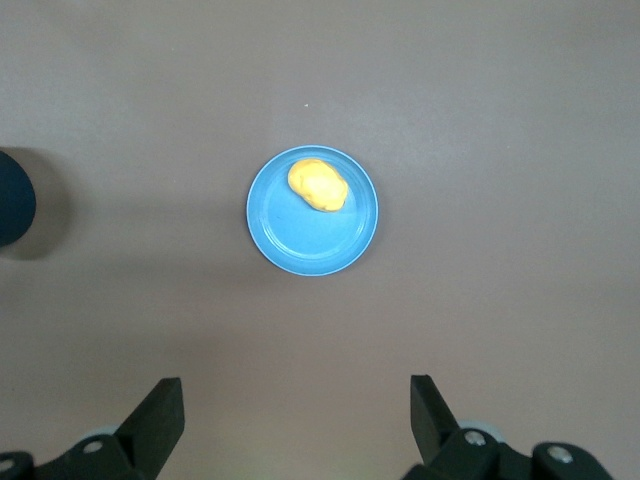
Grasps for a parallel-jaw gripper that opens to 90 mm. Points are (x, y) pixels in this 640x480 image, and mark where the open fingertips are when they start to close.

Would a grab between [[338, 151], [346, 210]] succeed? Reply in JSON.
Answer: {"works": false, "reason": "slips"}

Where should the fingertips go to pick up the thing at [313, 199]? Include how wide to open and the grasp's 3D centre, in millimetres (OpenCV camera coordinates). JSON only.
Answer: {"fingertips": [[301, 205], [337, 161]], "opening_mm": 83, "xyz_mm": [-5, -85, 572]}

